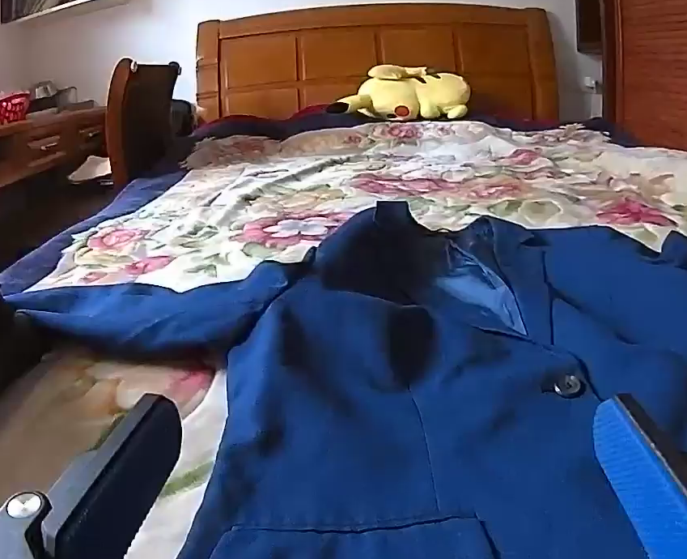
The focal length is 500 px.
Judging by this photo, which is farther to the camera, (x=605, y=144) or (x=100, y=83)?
(x=100, y=83)

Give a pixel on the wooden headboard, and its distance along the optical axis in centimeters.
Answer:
(375,50), 172.4 centimeters

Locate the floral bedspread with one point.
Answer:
(439, 180)

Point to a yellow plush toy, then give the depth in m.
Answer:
[411, 95], 1.567 m

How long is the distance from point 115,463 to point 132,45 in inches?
84.18

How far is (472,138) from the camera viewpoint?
1428mm

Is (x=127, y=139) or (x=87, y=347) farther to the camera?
(x=127, y=139)

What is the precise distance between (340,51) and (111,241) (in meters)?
1.314

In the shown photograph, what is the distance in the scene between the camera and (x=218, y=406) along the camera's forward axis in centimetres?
33.2

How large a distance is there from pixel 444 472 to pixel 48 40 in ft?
7.631

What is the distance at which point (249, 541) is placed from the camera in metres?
0.206

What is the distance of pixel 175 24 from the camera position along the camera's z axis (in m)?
1.753

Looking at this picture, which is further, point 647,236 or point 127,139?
point 127,139

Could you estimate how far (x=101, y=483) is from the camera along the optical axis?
3.01 inches

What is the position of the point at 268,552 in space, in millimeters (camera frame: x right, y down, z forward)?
(-36, 123, 200)

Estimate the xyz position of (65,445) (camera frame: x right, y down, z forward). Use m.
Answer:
(-0.190, 0.113, 0.288)

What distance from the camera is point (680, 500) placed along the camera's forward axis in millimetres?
61

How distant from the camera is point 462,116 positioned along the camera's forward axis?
5.132 feet

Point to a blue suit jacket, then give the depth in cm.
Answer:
(399,407), 29.6 cm

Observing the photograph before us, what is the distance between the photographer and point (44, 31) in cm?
172.1

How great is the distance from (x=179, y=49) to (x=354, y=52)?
718 mm
